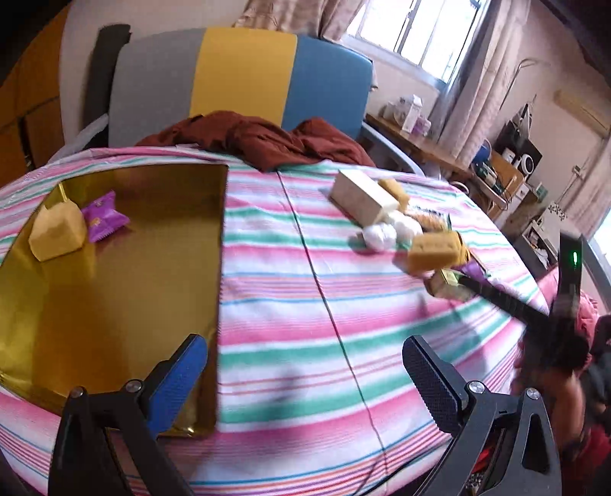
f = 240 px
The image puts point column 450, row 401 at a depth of 0.061 m.
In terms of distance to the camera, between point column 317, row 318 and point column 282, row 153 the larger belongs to point column 282, row 153.
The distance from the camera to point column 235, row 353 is 0.169 m.
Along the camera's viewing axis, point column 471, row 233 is 0.472 m out.
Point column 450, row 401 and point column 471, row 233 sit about 0.565 m from each other.
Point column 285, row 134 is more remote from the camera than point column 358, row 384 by 0.230 m.
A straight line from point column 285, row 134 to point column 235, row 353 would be 0.403 m long.
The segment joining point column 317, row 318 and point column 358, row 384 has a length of 0.070 m.
